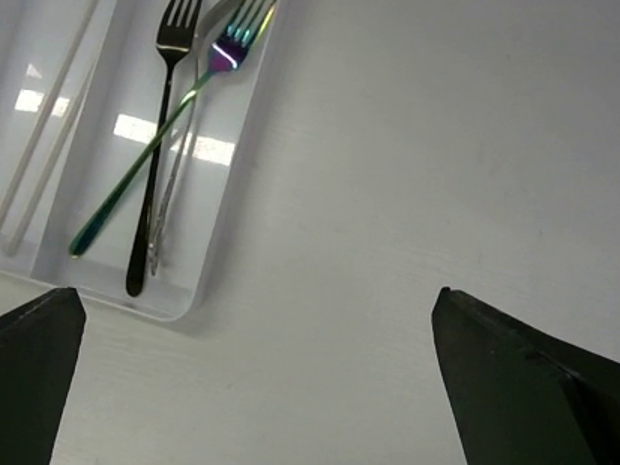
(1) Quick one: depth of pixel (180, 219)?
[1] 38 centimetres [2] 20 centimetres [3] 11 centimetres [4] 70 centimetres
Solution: 1
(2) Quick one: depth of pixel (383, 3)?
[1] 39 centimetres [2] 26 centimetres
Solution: 1
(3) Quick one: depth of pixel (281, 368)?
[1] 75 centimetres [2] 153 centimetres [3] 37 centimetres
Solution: 3
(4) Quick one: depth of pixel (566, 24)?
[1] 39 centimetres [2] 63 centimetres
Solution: 1
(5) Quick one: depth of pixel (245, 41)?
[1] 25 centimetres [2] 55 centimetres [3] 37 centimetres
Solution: 3
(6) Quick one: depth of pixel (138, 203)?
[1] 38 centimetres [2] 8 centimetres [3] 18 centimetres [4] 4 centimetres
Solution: 1
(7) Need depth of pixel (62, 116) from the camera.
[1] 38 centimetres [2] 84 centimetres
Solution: 1
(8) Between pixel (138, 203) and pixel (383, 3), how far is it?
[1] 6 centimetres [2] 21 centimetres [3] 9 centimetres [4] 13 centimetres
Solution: 2
